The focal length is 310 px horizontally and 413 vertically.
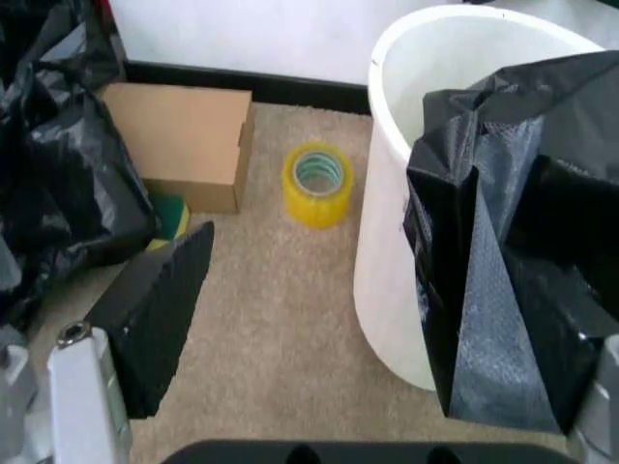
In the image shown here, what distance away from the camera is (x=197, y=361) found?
0.424 metres

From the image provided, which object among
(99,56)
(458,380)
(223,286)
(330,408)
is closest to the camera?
(458,380)

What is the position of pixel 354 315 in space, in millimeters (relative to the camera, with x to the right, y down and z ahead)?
(69, 91, 468)

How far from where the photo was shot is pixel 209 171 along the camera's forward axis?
50.9 cm

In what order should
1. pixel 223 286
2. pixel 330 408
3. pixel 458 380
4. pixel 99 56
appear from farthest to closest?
1. pixel 99 56
2. pixel 223 286
3. pixel 330 408
4. pixel 458 380

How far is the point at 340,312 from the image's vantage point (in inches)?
18.48

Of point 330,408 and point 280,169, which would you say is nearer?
point 330,408

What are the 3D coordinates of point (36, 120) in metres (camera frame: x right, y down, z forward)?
(-0.392, -0.123, 0.447)

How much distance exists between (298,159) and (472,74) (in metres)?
0.285

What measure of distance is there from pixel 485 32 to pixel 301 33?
35.5 centimetres

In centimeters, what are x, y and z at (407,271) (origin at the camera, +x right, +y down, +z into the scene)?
(9.6, 2.7, 30.5)

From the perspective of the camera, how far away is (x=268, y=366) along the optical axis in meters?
0.426

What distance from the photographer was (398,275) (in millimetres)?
319

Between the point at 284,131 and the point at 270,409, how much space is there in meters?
0.411

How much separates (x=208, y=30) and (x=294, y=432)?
1.850 feet

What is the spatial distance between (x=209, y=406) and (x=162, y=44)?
1.785 feet

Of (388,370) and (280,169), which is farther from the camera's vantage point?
(280,169)

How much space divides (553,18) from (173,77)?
732mm

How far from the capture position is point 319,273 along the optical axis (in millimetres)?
500

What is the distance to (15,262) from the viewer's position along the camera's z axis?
0.357 meters

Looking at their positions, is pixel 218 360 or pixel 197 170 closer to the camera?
pixel 218 360

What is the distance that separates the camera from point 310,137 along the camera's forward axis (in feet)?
2.120

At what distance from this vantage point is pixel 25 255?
0.387m
